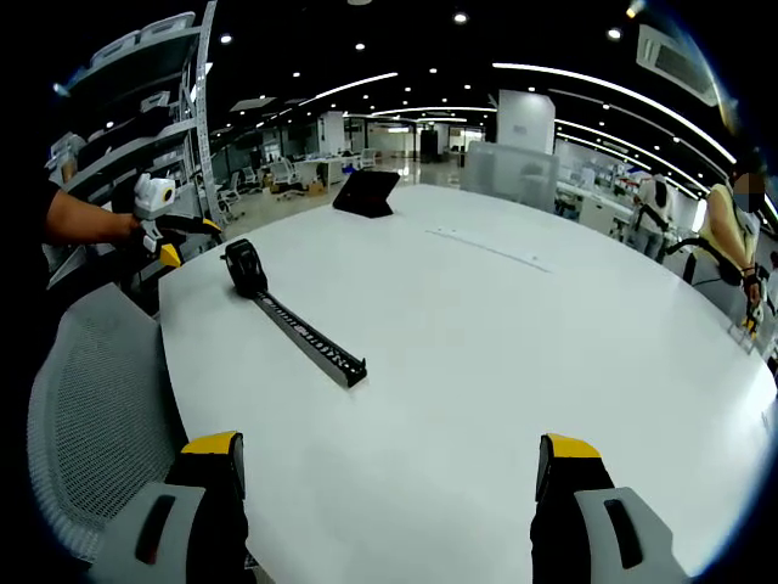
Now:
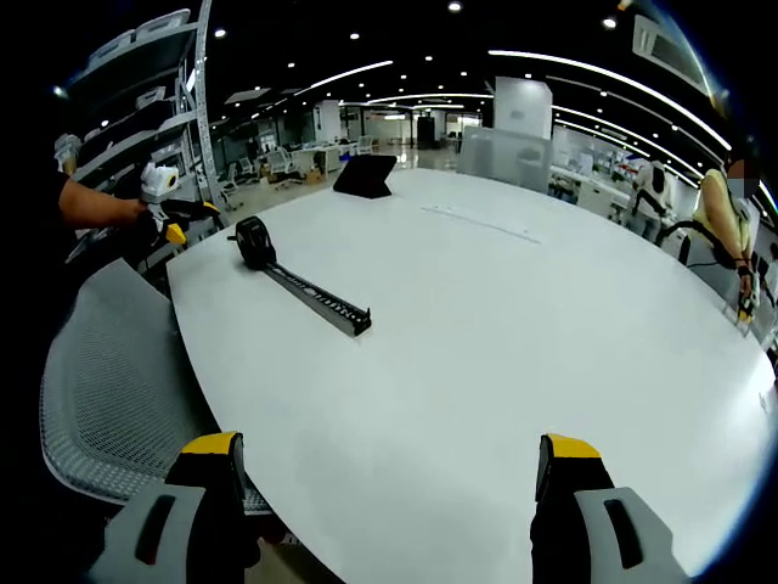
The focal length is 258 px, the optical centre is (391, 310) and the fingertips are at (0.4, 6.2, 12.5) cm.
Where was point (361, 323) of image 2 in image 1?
[355, 374]
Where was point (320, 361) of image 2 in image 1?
[312, 404]
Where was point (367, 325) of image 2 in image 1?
[361, 376]
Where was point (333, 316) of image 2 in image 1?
[325, 363]
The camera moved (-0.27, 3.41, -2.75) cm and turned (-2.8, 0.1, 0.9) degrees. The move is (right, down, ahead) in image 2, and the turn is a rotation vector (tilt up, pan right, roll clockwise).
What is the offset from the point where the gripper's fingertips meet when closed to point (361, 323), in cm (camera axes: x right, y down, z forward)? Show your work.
In image 1: (355, 374)
Lens distortion: small
Without the rotation = (355, 374) rotated by (2.8, -0.1, -0.9) degrees = (356, 361)
Parallax in y = 361 - 323 = 38 px
Pixels from centre = 361 - 310 = 51 px
Depth = (focal length · move down - pixels from centre · move ahead) / parallax = (258 · 3.41 - 51 · (-2.75)) / 38 = (879.78 - (-140.25)) / 38 = 1020.03 / 38 = 26.8 cm
Right of the camera = (x - centre x) · depth / focal length = (361 - 391) · 26.8 / 258 = -3.1 cm
Down from the camera = (y - centre y) · depth / focal length = (323 - 310) · 26.8 / 258 = 1.4 cm
From the fingertips = (right, down, depth) - fingertips = (-3.1, 1.4, 26.8) - (0.4, 6.2, 12.5) = (-3.5, -4.8, 14.3) cm
Would the fingertips close on that exact spot? no
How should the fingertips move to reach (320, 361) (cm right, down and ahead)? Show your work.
In image 1: (312, 404)
Lens distortion: too large to triangulate
Depth by eye ≈ 24.6 cm
Right of the camera ≈ -7.1 cm
Down from the camera ≈ 5.1 cm
From the fingertips = (right, down, depth) - fingertips = (-7.1, 5.1, 24.6) - (0.4, 6.2, 12.5) = (-7.5, -1.1, 12.1) cm
Would the fingertips close on that exact spot? no
